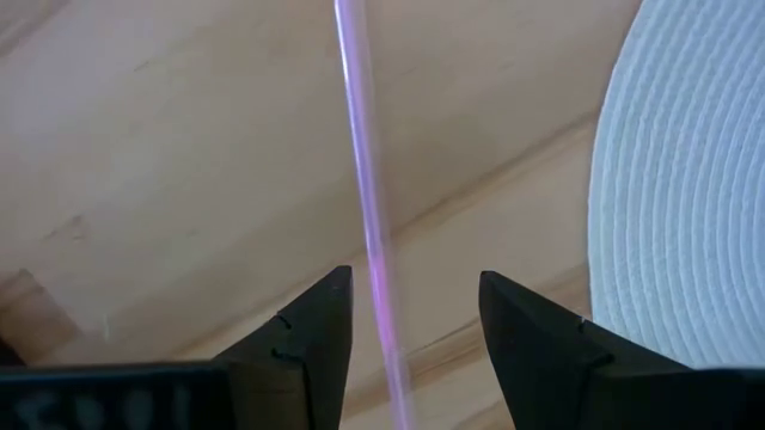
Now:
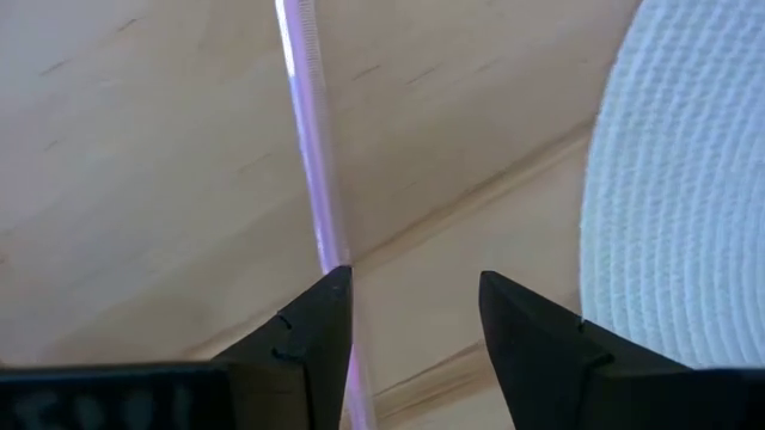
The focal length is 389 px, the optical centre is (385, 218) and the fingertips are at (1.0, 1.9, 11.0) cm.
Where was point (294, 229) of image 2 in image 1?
[342, 204]
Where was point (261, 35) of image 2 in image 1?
[320, 39]
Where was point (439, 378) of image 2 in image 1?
[468, 337]
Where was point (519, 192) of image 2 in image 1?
[534, 174]
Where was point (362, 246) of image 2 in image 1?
[400, 219]
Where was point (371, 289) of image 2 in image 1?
[406, 259]
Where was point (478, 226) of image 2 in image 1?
[498, 205]
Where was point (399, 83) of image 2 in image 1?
[435, 79]
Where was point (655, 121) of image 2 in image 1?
[650, 111]
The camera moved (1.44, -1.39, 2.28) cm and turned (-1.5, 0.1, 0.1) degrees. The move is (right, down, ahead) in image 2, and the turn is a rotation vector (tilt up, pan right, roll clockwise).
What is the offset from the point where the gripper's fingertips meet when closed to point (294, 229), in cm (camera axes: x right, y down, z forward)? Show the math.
Match in image 1: (342, 204)
Lens distortion: small
Corrected for the turn = (342, 204) rotated by (1.5, -0.1, -0.1) degrees = (341, 194)
Shift in x = 341 - 294 = 47 px
Pixels from centre = 341 - 385 = -44 px
Depth = (focal length * move right - pixels from centre * move ahead) / shift = (389 * 1.44 - (-44) * 2.28) / 47 = (560.16 - (-100.32)) / 47 = 660.48 / 47 = 14.1 cm
Right of the camera = (x - centre x) * depth / focal length = (294 - 385) * 14.1 / 389 = -3.3 cm
Down from the camera = (y - centre y) * depth / focal length = (229 - 218) * 14.1 / 389 = 0.4 cm
From the fingertips = (right, down, depth) - fingertips = (-3.3, 0.4, 14.1) - (1.0, 1.9, 11.0) = (-4.3, -1.5, 3.1) cm
Would closing now pinch that exact spot? no
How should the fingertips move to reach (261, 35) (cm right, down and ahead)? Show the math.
Match in image 1: (320, 39)
Lens distortion: small
Corrected for the turn = (320, 39) rotated by (1.5, -0.1, -0.1) degrees = (318, 27)
Shift in x = 318 - 261 = 57 px
Pixels from centre = 318 - 385 = -67 px
Depth = (focal length * move right - pixels from centre * move ahead) / shift = (389 * 1.44 - (-67) * 2.28) / 57 = (560.16 - (-152.76)) / 57 = 712.92 / 57 = 12.5 cm
Right of the camera: about -4.1 cm
Down from the camera: about -6.0 cm
From the fingertips = (right, down, depth) - fingertips = (-4.1, -6.0, 12.5) - (1.0, 1.9, 11.0) = (-5.1, -7.9, 1.5) cm
Would closing now pinch that exact spot? no
